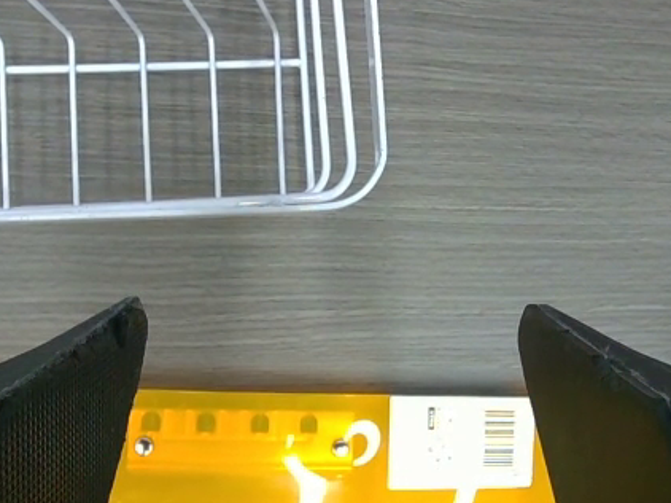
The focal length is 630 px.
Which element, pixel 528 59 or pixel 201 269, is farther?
pixel 528 59

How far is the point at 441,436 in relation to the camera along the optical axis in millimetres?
286

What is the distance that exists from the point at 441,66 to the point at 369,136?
0.174ft

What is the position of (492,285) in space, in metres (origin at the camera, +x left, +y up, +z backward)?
(-0.079, -0.017, -0.314)

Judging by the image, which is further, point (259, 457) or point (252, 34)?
point (252, 34)

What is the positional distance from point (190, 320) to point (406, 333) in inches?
4.10

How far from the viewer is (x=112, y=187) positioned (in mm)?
295

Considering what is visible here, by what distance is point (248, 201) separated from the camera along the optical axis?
0.30 m

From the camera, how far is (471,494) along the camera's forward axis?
0.943 feet

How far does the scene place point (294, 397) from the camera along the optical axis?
28.1 centimetres

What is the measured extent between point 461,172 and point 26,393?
255 millimetres

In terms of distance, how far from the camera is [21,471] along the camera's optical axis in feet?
0.30

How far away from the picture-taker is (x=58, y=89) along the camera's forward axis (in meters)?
0.29

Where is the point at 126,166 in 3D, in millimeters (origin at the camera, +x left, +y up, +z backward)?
(99, 40, -297)

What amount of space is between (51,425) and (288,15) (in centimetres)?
25.5

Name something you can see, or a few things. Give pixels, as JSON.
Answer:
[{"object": "white wire dish rack", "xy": [81, 67]}]

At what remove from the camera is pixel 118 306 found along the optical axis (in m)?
0.14

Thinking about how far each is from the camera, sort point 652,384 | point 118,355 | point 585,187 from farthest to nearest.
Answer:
1. point 585,187
2. point 118,355
3. point 652,384
